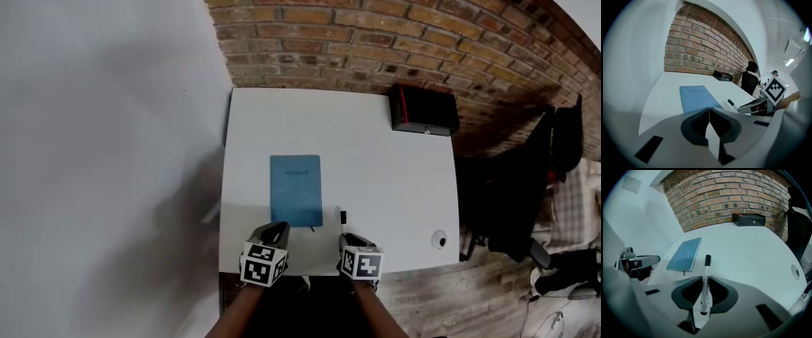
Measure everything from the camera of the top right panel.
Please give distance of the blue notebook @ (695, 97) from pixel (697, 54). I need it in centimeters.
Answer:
40.5 centimeters
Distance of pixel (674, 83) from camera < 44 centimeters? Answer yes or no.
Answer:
Yes
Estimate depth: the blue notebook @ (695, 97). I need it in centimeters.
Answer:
21.3 centimeters
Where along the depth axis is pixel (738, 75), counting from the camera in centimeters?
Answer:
98.8 centimeters
